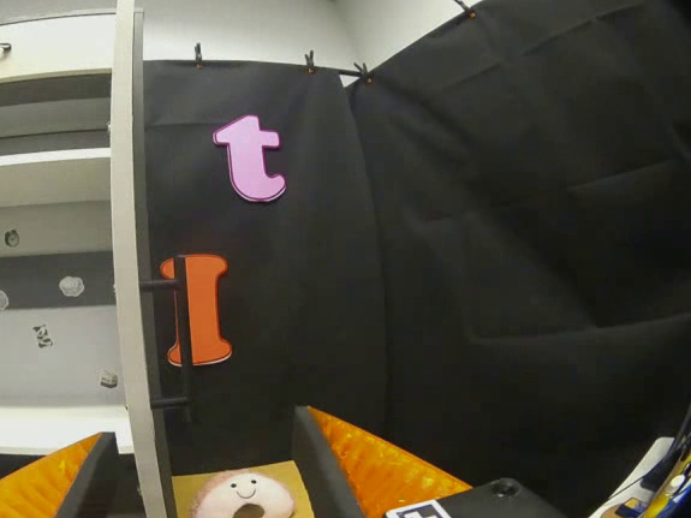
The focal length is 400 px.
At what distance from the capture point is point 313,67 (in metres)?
1.19

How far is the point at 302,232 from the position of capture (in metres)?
1.05

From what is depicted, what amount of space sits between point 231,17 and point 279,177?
1.42 metres

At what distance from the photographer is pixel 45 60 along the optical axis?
0.37 meters

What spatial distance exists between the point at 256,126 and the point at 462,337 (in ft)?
2.79

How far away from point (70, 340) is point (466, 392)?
95.3 cm

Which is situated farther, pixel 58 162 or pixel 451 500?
pixel 58 162

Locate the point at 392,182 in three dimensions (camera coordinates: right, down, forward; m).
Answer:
(0.153, -0.257, 1.155)

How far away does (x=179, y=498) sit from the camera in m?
0.69

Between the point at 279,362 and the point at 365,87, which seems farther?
the point at 365,87

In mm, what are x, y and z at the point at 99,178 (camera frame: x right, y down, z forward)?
(-368, -149, 491)

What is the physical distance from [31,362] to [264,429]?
0.65 metres

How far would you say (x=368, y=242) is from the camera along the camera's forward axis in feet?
3.67

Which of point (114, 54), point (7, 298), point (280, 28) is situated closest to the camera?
point (114, 54)

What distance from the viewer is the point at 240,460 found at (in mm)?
915

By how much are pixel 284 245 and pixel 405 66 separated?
2.524ft

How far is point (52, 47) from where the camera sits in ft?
1.24

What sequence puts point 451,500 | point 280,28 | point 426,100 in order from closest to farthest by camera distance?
point 451,500 < point 426,100 < point 280,28

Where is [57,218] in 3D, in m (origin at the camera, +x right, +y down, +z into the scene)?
(-0.556, -0.099, 0.596)

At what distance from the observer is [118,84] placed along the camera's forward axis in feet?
0.71

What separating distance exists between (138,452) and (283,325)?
2.605ft

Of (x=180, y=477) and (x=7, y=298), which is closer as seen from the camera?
(x=7, y=298)

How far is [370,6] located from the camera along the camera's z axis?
6.078 ft
